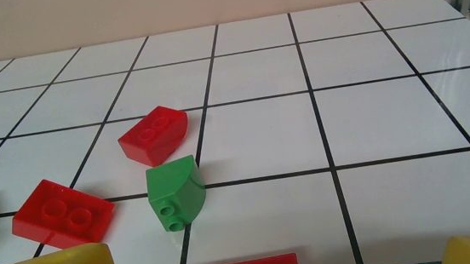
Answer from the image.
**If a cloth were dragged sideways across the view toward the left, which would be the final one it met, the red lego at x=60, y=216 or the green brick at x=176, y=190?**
the red lego

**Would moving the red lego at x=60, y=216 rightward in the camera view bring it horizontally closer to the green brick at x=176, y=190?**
yes

